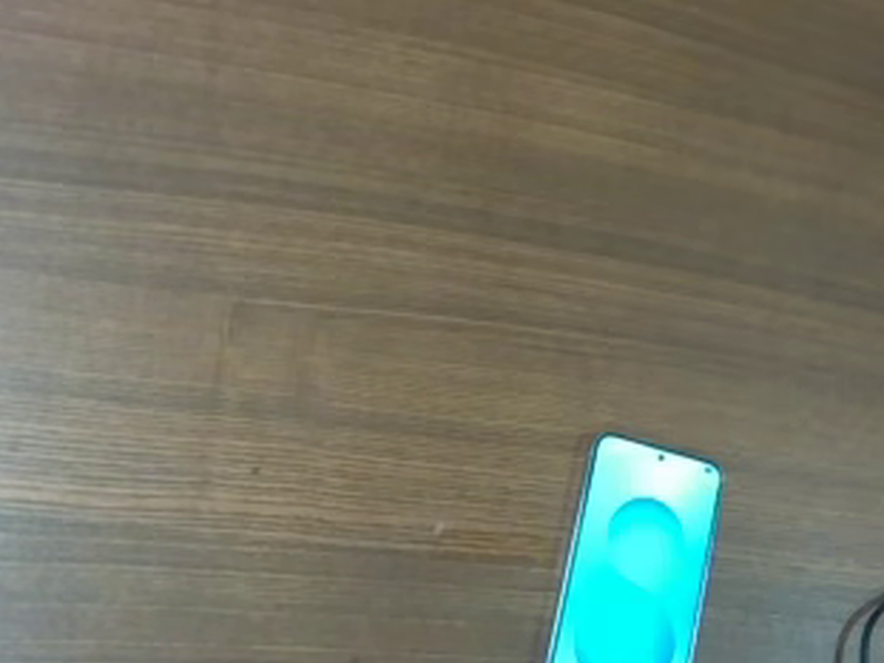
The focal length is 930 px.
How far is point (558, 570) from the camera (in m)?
0.438
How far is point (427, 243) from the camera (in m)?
0.443
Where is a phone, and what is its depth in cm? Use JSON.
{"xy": [646, 527], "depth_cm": 44.7}
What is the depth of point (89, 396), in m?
0.389
